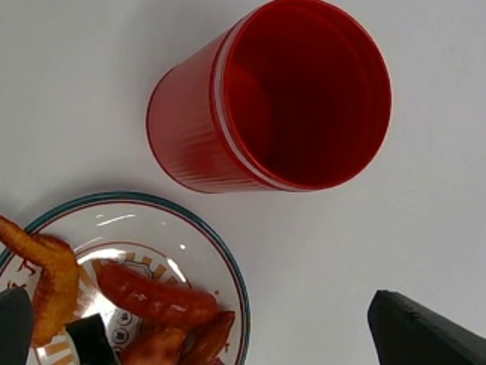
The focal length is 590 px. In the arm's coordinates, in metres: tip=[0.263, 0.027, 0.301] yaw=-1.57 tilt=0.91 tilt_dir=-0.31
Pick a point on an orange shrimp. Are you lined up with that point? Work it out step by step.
Orange shrimp: at (60, 274)
Spot straight below the gripper: (63, 248)
Offset right in the picture ≈ -0.003 m
Offset up in the picture ≈ -0.017 m
Picture right, in the arm's axes = (cos(yaw), sin(yaw)) = (cos(-1.57), sin(-1.57)) = (0.001, -1.000)
Picture up, in the arm's axes = (-sin(yaw), cos(yaw)) = (1.000, 0.001)
Move = offset right × picture right + offset up × picture up = -0.003 × (0.001, -1.000) + (-0.017) × (1.000, 0.001) = (-0.017, 0.003) m
Goal = tip + move = (0.263, 0.027) + (-0.017, 0.003) = (0.246, 0.030) m
Length of the move = √((-0.017)² + 0.003²) = 0.017 m
Lined up (within 0.02 m)? 0.017 < 0.02, so yes
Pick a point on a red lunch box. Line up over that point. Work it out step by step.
Red lunch box: at (278, 93)
Spot straight below the gripper: (63, 248)
Offset right in the picture ≈ 0.156 m
Offset up in the picture ≈ 0.118 m
Picture right, in the arm's axes = (cos(yaw), sin(yaw)) = (cos(-1.57), sin(-1.57)) = (0.001, -1.000)
Picture up, in the arm's axes = (-sin(yaw), cos(yaw)) = (1.000, 0.001)
Move = offset right × picture right + offset up × picture up = 0.156 × (0.001, -1.000) + 0.118 × (1.000, 0.001) = (0.118, -0.156) m
Goal = tip + move = (0.263, 0.027) + (0.118, -0.156) = (0.381, -0.129) m
Length of the move = √(0.118² + (-0.156)²) = 0.196 m
Lined up to begin with (within 0.02 m)? 0.196 ≥ 0.02, so no
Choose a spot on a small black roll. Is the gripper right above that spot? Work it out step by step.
Small black roll: at (92, 352)
Spot straight below the gripper: (63, 248)
Offset right in the picture ≈ 0.021 m
Offset up in the picture ≈ -0.074 m
Picture right, in the arm's axes = (cos(yaw), sin(yaw)) = (cos(-1.57), sin(-1.57)) = (0.001, -1.000)
Picture up, in the arm's axes = (-sin(yaw), cos(yaw)) = (1.000, 0.001)
Move = offset right × picture right + offset up × picture up = 0.021 × (0.001, -1.000) + (-0.074) × (1.000, 0.001) = (-0.074, -0.021) m
Goal = tip + move = (0.263, 0.027) + (-0.074, -0.021) = (0.189, 0.006) m
Length of the move = √((-0.074)² + (-0.021)²) = 0.077 m
Lined up (within 0.02 m)? 0.077 ≥ 0.02, so no
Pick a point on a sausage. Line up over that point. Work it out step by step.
Sausage: at (158, 298)
Spot straight below the gripper: (63, 248)
Offset right in the picture ≈ 0.066 m
Offset up in the picture ≈ -0.035 m
Picture right, in the arm's axes = (cos(yaw), sin(yaw)) = (cos(-1.57), sin(-1.57)) = (0.001, -1.000)
Picture up, in the arm's axes = (-sin(yaw), cos(yaw)) = (1.000, 0.001)
Move = offset right × picture right + offset up × picture up = 0.066 × (0.001, -1.000) + (-0.035) × (1.000, 0.001) = (-0.035, -0.066) m
Goal = tip + move = (0.263, 0.027) + (-0.035, -0.066) = (0.228, -0.039) m
Length of the move = √((-0.035)² + (-0.066)²) = 0.075 m
Lined up to begin with (within 0.02 m)? 0.075 ≥ 0.02, so no
